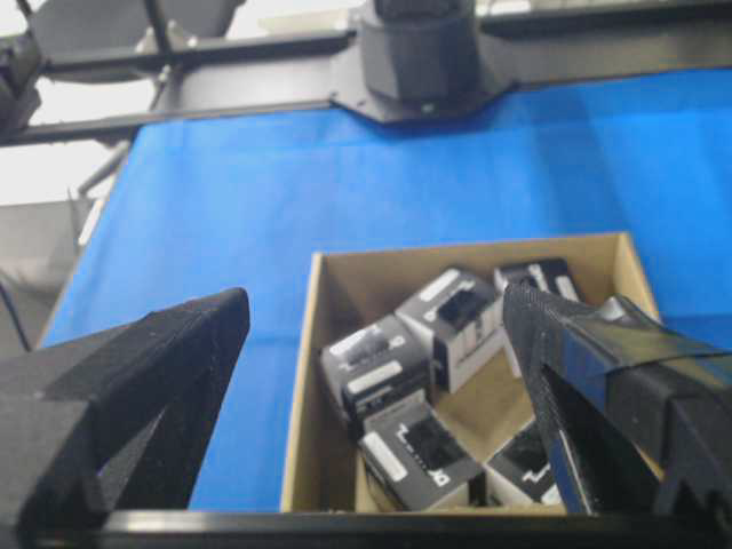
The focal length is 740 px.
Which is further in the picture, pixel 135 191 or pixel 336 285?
pixel 135 191

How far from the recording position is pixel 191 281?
620mm

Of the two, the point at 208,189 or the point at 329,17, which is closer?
the point at 208,189

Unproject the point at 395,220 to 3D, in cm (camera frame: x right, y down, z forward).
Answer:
(2.9, -5.6, 65.0)

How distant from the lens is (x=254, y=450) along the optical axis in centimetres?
49.0

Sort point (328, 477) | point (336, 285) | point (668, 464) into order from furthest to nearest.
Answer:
point (336, 285), point (328, 477), point (668, 464)

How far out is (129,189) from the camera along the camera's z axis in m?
0.732

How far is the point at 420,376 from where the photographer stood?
18.45 inches

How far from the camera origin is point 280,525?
0.074 metres

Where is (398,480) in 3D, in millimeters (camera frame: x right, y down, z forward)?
(20, 107, 404)

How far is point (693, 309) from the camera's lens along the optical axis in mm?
537

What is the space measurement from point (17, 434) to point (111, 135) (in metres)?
0.805

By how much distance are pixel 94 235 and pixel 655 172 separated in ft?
1.675

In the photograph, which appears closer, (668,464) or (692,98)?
(668,464)

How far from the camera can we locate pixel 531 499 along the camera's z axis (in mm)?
387

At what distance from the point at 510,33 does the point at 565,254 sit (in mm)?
455

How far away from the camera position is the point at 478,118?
29.70 inches

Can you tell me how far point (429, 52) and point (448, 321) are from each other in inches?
13.74

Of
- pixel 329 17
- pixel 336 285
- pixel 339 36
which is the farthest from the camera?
pixel 329 17

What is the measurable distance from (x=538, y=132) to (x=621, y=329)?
0.645m

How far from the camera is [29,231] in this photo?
1108 millimetres

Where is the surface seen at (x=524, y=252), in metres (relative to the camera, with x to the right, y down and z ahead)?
(0.113, -0.023, 0.518)

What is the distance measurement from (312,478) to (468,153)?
1.261 ft
